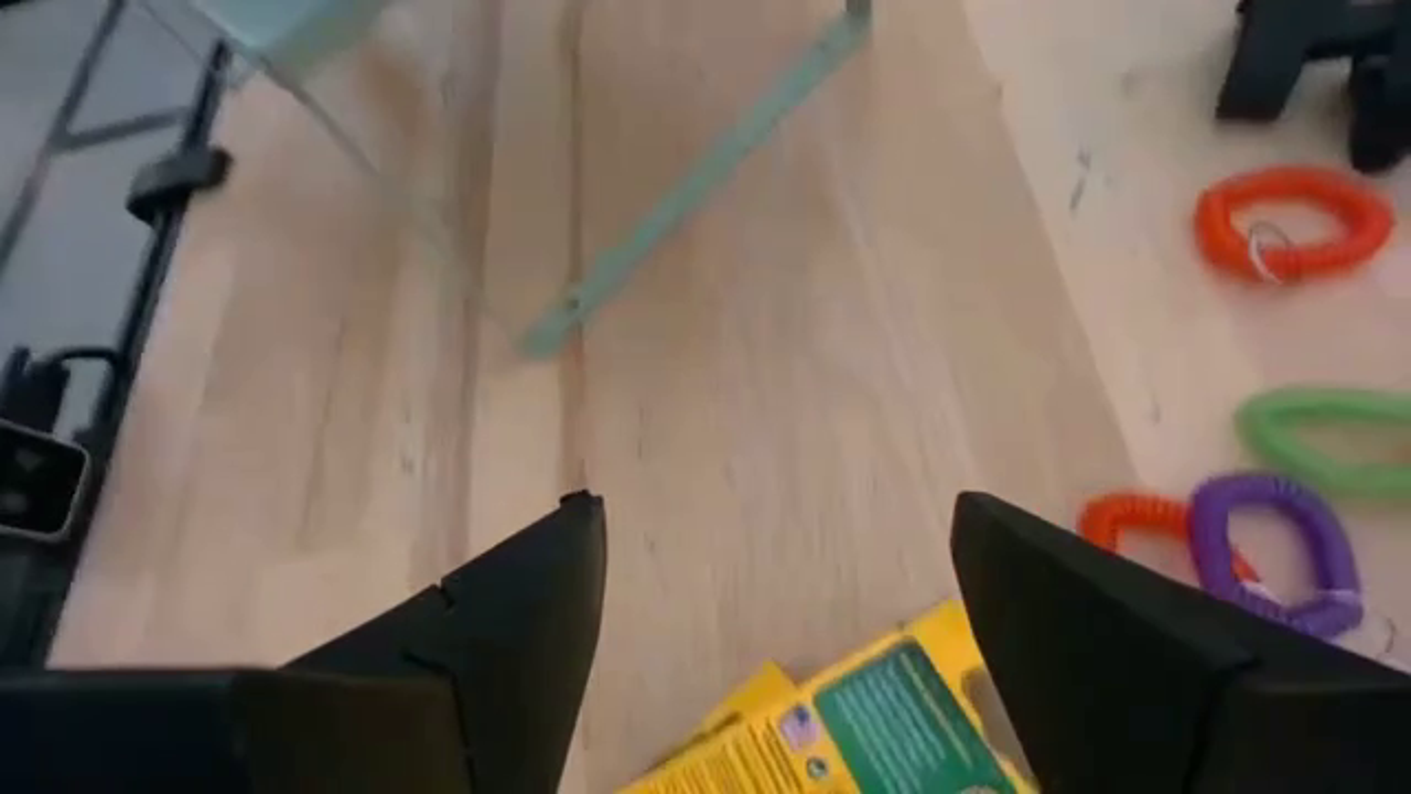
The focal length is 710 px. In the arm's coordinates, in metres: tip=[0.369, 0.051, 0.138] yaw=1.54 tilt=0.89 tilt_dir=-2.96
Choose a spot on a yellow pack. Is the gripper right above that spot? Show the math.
Yellow pack: pixel (865, 731)
Spot straight below the gripper: (850, 660)
Offset right in the image ≈ 0.004 m
Offset up in the image ≈ -0.023 m
Image right, in the arm's axes = (cos(yaw), sin(yaw)) = (cos(1.54), sin(1.54)) = (0.031, 1.000)
Image up, in the arm's axes = (-sin(yaw), cos(yaw)) = (-1.000, 0.031)
Move = offset right × image right + offset up × image up = 0.004 × (0.031, 1.000) + (-0.023) × (-1.000, 0.031) = (0.023, 0.003) m
Goal = tip + move = (0.369, 0.051) + (0.023, 0.003) = (0.392, 0.054) m
Distance to move = √(0.023² + 0.003²) = 0.023 m
Lined up (within 0.02 m)? 0.023 ≥ 0.02, so no
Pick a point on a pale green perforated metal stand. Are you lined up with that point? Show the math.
Pale green perforated metal stand: pixel (620, 261)
Spot straight below the gripper: (850, 660)
Offset right in the image ≈ -0.082 m
Offset up in the image ≈ 0.163 m
Image right, in the arm's axes = (cos(yaw), sin(yaw)) = (cos(1.54), sin(1.54)) = (0.031, 1.000)
Image up, in the arm's axes = (-sin(yaw), cos(yaw)) = (-1.000, 0.031)
Move = offset right × image right + offset up × image up = -0.082 × (0.031, 1.000) + 0.163 × (-1.000, 0.031) = (-0.166, -0.077) m
Goal = tip + move = (0.369, 0.051) + (-0.166, -0.077) = (0.203, -0.026) m
Distance to move = √((-0.166)² + (-0.077)²) = 0.183 m
Lined up (within 0.02 m)? 0.183 ≥ 0.02, so no
